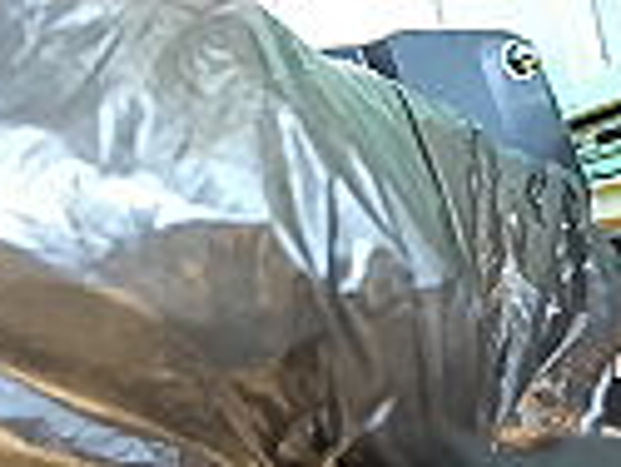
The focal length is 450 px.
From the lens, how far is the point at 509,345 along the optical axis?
0.455ft

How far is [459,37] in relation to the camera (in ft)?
1.898

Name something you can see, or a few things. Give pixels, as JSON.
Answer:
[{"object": "trash bag", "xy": [171, 250]}]

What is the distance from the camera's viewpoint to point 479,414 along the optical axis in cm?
13.5

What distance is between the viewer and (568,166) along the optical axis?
1.935 ft

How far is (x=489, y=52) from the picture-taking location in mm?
589

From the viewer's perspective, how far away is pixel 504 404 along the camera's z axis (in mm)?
138

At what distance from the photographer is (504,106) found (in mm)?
582

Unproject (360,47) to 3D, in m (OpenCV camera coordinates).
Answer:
(0.062, -0.233, 0.563)

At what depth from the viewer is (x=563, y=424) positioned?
158mm
